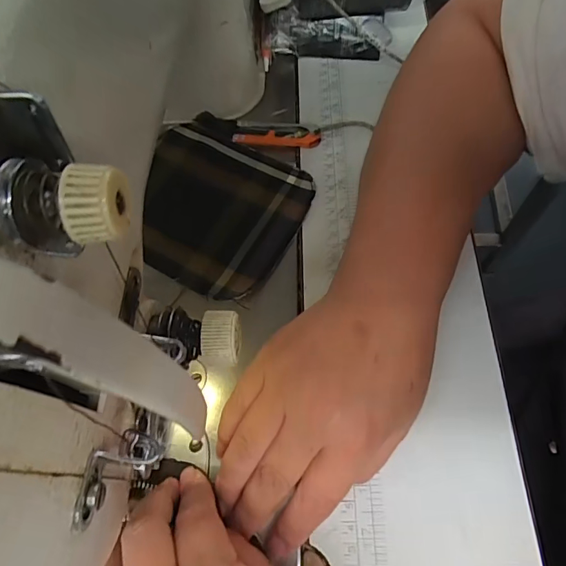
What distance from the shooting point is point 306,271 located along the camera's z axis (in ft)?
1.013

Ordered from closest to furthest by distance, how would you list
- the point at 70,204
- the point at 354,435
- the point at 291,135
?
the point at 70,204 < the point at 354,435 < the point at 291,135

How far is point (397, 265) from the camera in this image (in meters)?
0.251

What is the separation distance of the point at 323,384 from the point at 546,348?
11.16 inches

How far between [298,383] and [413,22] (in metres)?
0.335

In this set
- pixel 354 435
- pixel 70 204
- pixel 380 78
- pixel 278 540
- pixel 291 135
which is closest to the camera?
pixel 70 204

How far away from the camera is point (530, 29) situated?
0.833ft

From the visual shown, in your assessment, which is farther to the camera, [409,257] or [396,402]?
[409,257]

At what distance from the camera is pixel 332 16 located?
1.164 feet

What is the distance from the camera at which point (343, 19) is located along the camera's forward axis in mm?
353

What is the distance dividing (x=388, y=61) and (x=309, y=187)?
13.4 centimetres

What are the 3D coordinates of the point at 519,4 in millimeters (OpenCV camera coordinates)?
(138, -162, 258)

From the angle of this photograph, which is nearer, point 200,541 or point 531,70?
point 200,541

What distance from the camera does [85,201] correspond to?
0.080m

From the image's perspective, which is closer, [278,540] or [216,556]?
[216,556]

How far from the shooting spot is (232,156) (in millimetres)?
344

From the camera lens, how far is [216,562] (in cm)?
18.5

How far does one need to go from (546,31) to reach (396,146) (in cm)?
10.0

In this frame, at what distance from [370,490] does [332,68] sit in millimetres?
322

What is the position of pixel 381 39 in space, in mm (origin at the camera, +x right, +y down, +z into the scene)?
(76, -187, 342)

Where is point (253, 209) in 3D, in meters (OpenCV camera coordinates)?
(-0.021, -0.054, 0.328)

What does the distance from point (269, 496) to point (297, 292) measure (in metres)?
0.128

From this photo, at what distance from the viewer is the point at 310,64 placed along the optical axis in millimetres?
378
